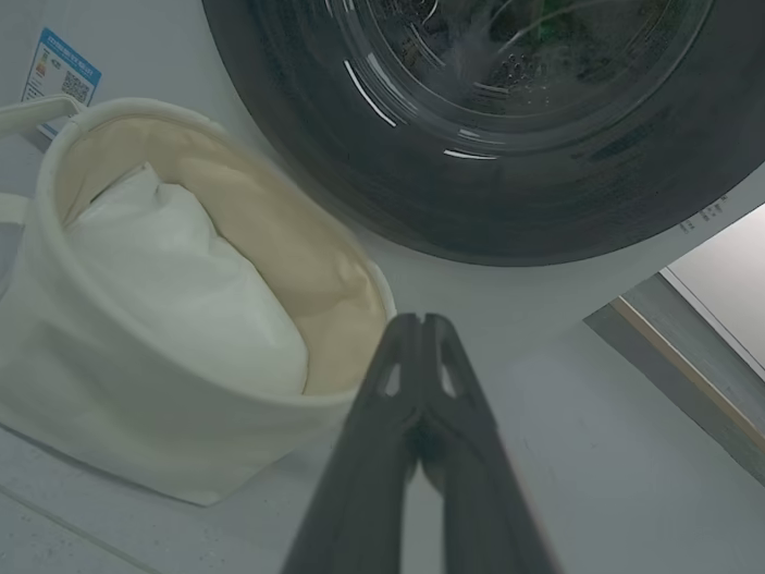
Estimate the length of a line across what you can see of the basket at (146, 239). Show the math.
Physical span: about 30.9 cm
Endpoints: (48, 446), (205, 118)
Span in pixels = sqrt((205 - 48)^2 + (446 - 118)^2) = 364 px
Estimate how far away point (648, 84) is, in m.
0.428
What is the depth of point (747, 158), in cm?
40.7
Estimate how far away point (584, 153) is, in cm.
45.2
